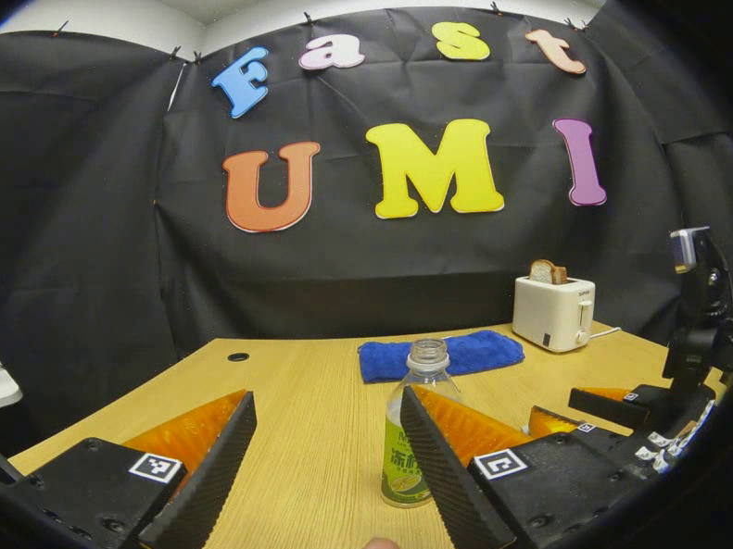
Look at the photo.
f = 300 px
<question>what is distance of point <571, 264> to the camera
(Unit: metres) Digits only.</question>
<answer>0.680</answer>
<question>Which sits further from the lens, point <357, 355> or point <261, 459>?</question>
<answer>point <357, 355></answer>
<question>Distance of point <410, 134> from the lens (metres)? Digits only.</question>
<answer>0.672</answer>
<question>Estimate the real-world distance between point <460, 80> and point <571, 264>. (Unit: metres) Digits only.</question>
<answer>0.667</answer>
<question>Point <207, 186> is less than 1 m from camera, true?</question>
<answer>Yes.</answer>
